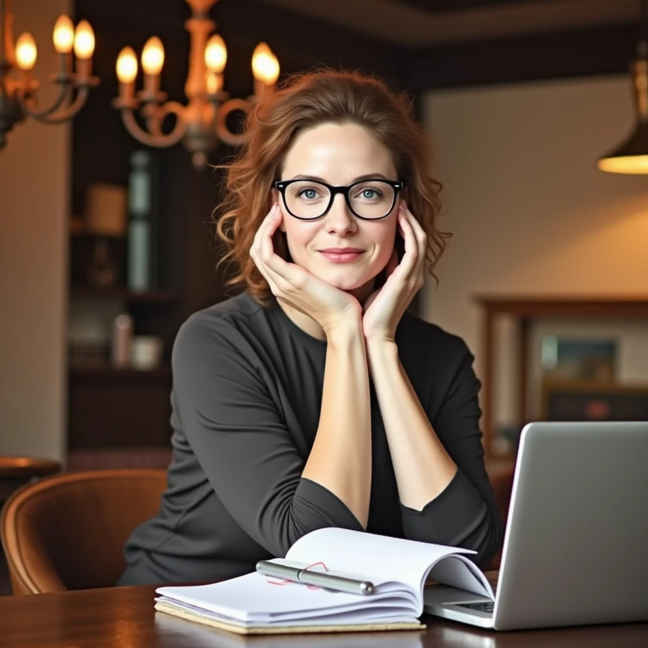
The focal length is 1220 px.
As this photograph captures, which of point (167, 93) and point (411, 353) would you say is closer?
point (411, 353)

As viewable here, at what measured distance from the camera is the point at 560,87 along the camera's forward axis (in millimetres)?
6850

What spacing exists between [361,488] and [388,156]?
520mm

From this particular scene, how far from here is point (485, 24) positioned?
6689 mm

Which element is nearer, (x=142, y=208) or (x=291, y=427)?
(x=291, y=427)

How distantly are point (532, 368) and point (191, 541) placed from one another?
5467 mm

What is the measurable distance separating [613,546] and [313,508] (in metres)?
0.42

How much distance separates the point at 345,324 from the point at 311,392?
15 cm

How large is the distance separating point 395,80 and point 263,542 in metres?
5.85

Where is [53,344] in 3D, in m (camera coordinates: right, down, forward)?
(-1.19, 0.09, 5.35)

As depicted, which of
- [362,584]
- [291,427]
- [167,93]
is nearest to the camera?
[362,584]

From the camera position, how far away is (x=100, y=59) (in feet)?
20.5

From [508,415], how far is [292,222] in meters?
5.34

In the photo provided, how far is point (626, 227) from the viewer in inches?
263

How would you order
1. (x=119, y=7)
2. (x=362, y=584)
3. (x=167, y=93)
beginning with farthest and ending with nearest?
(x=167, y=93), (x=119, y=7), (x=362, y=584)

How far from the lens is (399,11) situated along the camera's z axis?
6468mm

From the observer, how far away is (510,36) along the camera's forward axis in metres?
6.87

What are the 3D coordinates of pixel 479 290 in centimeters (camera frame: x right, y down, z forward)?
(91, -20, 717)

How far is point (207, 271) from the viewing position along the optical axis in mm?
6561

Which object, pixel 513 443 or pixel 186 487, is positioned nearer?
pixel 186 487

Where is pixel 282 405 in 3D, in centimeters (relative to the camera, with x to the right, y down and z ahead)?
(-6, 12, 173)

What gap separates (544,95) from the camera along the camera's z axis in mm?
6908

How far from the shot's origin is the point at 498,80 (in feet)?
22.8
